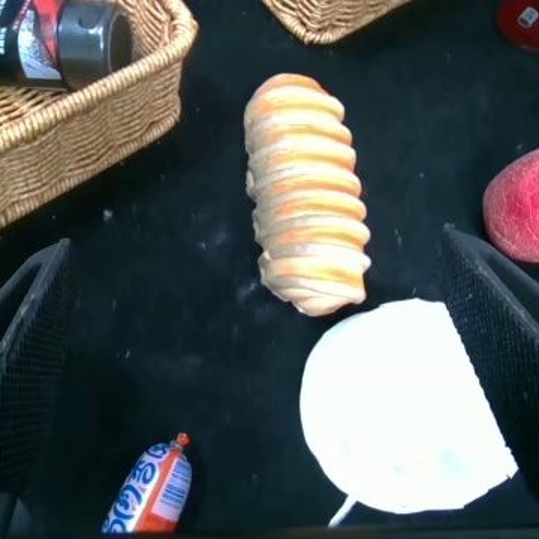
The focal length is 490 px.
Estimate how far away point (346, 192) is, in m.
0.260
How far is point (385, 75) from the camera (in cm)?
34.2
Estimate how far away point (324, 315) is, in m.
0.272
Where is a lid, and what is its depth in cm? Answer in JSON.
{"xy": [95, 32], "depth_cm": 25.0}
